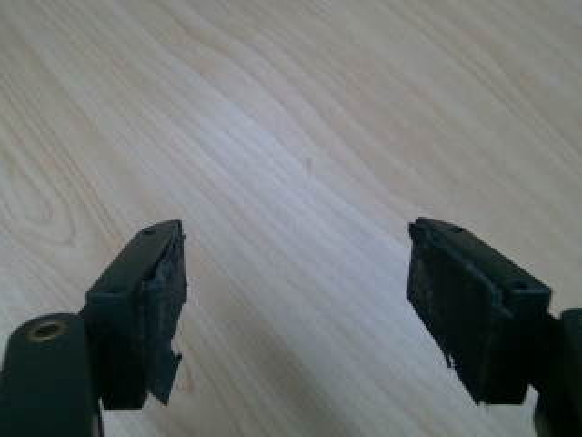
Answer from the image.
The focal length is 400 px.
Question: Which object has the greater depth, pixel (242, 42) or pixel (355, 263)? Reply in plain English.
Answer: I'd go with pixel (242, 42).

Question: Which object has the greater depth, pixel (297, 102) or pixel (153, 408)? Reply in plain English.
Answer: I'd go with pixel (297, 102).

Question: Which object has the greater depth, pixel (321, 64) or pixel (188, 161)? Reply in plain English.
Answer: I'd go with pixel (321, 64).

